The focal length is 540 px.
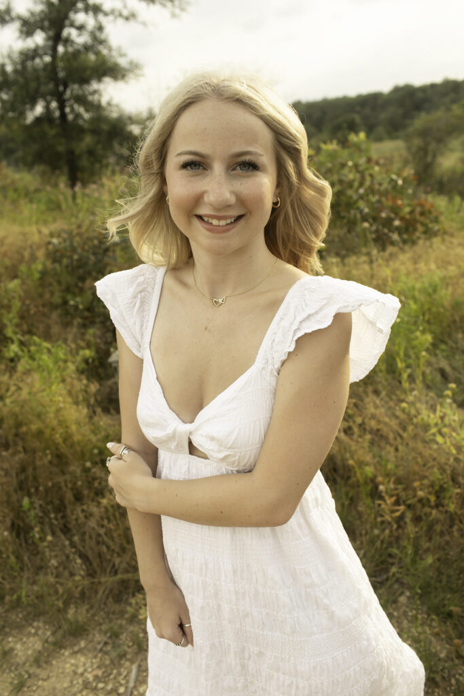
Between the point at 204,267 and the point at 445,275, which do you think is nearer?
the point at 204,267

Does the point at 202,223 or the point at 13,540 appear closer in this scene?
the point at 202,223

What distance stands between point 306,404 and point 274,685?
0.73 metres

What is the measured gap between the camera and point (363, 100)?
32.1m

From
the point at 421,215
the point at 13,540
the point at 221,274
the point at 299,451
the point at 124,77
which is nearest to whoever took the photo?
the point at 299,451

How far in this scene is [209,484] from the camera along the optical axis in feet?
4.16

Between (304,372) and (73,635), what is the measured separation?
182 cm

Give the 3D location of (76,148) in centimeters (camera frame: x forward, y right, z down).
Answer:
(1206, -349, -448)

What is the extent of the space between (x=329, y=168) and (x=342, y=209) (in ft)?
2.07

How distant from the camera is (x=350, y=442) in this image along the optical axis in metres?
2.60

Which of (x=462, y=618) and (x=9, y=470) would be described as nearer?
(x=462, y=618)

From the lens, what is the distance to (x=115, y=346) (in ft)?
11.6

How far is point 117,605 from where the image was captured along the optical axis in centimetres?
238

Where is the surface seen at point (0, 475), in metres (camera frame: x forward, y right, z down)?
(2.76, -1.19, 0.65)

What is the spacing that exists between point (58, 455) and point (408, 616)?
183 cm

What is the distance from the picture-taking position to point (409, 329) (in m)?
3.33

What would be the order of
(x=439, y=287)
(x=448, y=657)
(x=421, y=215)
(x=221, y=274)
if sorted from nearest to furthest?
(x=221, y=274)
(x=448, y=657)
(x=439, y=287)
(x=421, y=215)

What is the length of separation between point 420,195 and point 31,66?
9.23 m

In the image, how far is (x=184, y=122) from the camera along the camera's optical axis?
128 cm

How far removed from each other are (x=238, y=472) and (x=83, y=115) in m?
12.7

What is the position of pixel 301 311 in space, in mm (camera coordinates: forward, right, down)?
(1203, 157, -81)

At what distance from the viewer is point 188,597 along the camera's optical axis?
138cm

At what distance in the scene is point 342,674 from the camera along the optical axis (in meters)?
1.28
